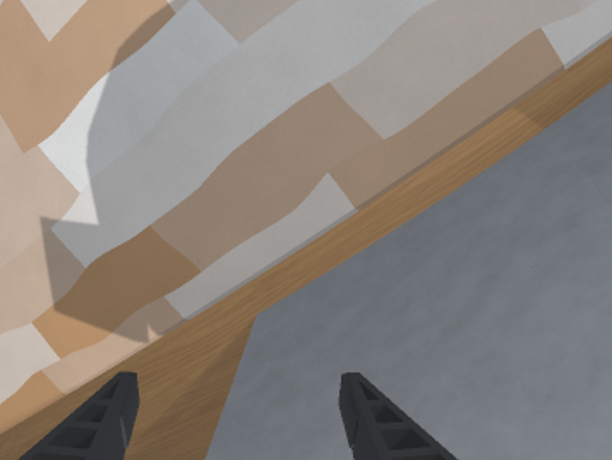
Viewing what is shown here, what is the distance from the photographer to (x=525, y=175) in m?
0.886

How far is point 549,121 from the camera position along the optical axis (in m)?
0.979

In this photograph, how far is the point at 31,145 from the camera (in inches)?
5.98

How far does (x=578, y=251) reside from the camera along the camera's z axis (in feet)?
2.024

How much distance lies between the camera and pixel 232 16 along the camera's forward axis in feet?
0.438

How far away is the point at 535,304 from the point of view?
0.596 m

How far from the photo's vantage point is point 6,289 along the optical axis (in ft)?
0.572

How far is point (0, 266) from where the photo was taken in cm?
17.1

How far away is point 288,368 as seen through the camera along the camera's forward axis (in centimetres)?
87.7
